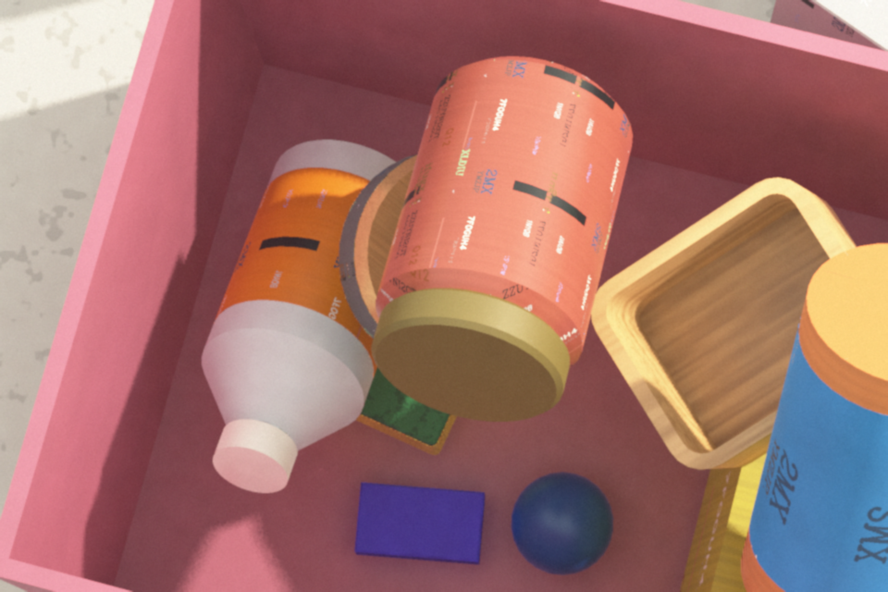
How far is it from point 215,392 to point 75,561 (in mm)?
87

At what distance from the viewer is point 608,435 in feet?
3.879

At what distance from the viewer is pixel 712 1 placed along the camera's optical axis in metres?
1.220

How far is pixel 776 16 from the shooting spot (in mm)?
1101

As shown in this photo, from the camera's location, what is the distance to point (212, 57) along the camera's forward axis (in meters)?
1.098

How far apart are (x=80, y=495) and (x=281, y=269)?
4.59 inches

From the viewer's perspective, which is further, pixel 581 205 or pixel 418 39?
pixel 418 39

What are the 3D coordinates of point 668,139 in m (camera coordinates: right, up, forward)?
(0.094, 0.066, 1.160)

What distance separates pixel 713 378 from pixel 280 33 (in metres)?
0.239

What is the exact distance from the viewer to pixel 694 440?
103.7cm

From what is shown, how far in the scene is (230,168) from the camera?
3.948 ft

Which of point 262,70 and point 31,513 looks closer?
point 31,513

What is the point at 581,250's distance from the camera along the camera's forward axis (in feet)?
3.192

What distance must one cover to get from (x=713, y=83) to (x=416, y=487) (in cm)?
22.5

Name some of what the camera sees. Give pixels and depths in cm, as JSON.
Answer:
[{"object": "jar", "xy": [501, 240], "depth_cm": 95.7}, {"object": "bin", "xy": [720, 320], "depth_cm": 107.6}]

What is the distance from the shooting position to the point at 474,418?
3.278 feet

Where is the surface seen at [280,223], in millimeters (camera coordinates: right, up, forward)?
(-65, 29, 1095)

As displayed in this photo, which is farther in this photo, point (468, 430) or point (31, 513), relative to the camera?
point (468, 430)
